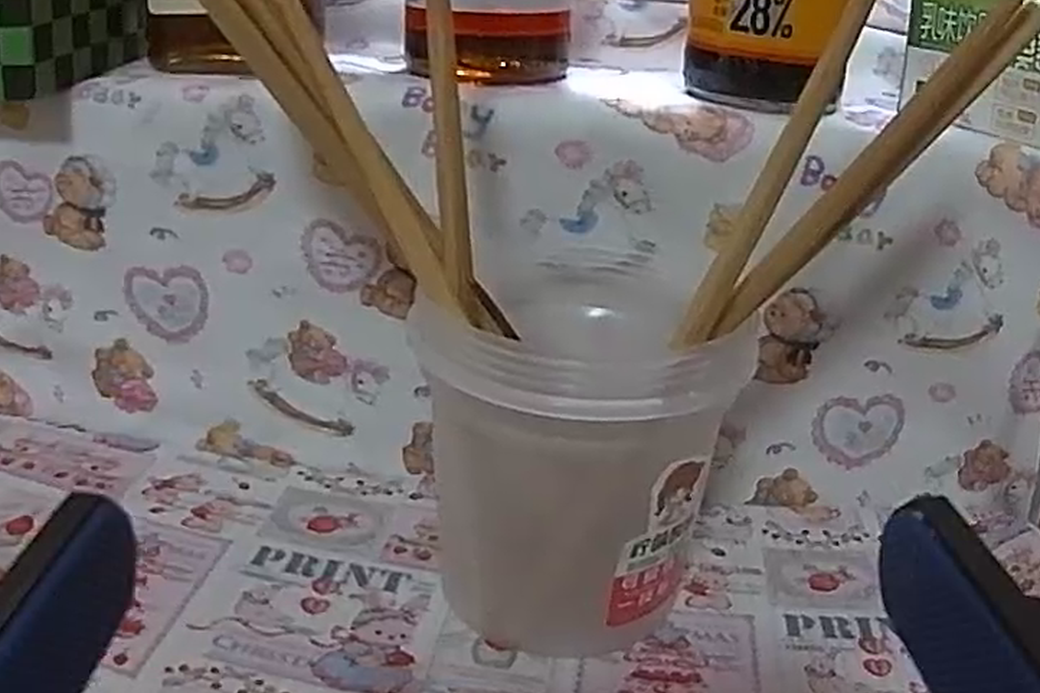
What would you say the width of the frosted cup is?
0.076 m
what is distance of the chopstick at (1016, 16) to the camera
0.182 m
